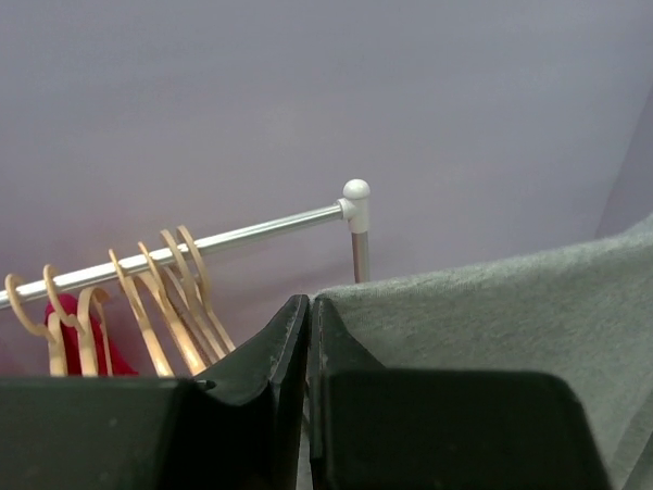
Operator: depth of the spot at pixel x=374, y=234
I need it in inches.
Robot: It's 31.0 inches away.
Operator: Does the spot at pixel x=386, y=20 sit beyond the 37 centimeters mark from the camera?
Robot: yep
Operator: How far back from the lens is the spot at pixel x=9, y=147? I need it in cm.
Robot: Depth: 53.9 centimeters.
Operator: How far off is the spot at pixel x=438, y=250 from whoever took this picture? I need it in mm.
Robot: I'd say 857 millimeters.
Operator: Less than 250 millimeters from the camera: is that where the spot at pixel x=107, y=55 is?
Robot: nope
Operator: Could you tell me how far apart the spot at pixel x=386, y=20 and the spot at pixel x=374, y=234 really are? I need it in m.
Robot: ~0.350 meters
